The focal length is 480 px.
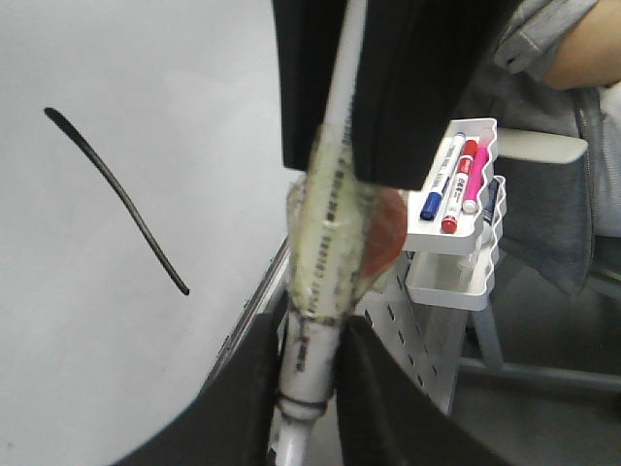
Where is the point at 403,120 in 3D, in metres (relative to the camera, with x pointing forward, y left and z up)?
(0.098, -0.019, 0.019)

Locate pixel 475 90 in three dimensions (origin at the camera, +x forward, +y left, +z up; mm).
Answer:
(666, -228, 170)

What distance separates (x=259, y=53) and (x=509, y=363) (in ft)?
3.076

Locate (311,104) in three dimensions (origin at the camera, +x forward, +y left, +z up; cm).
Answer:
(11.2, 0.0, 2.6)

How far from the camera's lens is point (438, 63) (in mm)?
98

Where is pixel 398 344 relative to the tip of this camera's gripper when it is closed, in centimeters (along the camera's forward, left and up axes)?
(39.2, -9.3, -10.5)

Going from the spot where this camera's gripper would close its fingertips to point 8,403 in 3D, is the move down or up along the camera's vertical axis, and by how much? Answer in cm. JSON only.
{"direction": "down", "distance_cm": 3.1}

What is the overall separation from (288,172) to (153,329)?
0.140m

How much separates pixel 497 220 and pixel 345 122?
502 mm

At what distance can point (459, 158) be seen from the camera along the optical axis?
0.541m

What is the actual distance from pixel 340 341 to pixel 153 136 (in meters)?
0.152

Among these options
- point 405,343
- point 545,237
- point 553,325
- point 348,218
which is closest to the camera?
point 348,218

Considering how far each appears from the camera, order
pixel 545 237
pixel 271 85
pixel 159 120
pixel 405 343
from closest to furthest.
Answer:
pixel 159 120 < pixel 271 85 < pixel 405 343 < pixel 545 237

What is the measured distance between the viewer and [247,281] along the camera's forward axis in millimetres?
276

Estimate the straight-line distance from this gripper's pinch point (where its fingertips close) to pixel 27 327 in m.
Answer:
0.112

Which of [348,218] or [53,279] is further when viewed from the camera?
[53,279]

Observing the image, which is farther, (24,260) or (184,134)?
(184,134)

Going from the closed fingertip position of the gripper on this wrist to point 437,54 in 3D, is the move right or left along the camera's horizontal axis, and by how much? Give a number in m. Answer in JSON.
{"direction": "right", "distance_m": 0.026}

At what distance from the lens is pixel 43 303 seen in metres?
0.174

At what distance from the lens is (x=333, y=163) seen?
0.101m

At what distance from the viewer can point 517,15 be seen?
1.752 feet

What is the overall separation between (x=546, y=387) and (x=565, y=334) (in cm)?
13.6

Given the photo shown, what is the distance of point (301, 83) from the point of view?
0.110m

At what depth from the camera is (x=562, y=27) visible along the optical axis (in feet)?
1.695

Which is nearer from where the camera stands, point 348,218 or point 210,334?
point 348,218

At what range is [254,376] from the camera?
0.083 metres

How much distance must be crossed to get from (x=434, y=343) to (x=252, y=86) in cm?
45.3
